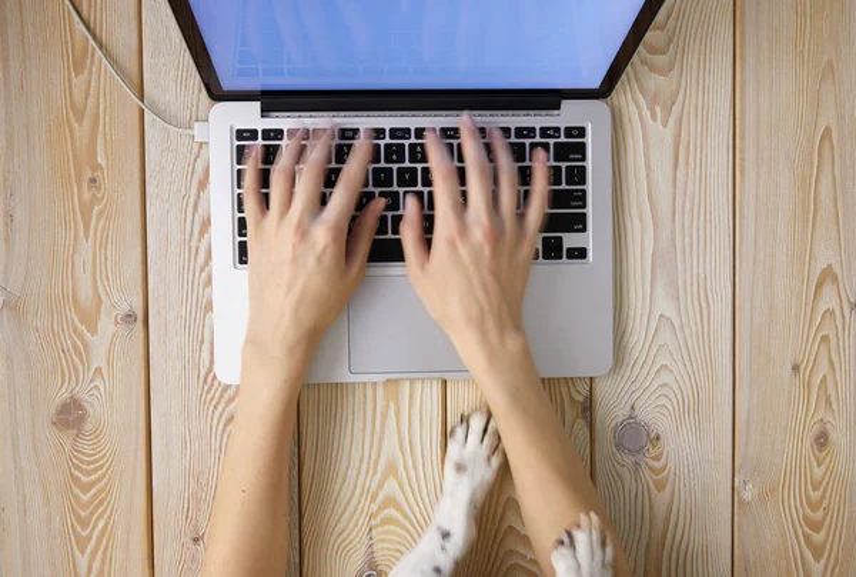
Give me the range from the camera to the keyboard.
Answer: 0.803 meters.
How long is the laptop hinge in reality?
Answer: 0.232 meters.
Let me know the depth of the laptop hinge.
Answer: 0.798 meters.
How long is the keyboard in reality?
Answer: 0.276 meters.
